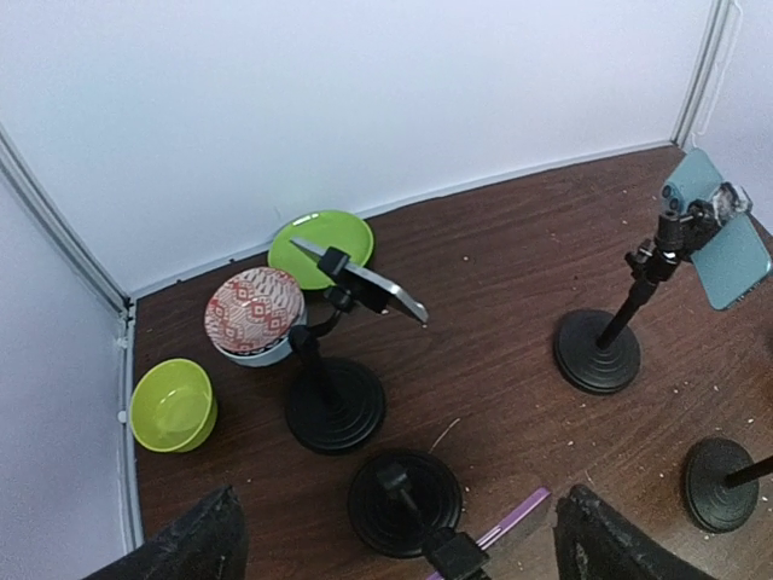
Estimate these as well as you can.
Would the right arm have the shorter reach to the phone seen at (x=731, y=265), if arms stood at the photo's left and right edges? Yes.
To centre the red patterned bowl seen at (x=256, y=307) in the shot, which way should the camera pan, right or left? Left.
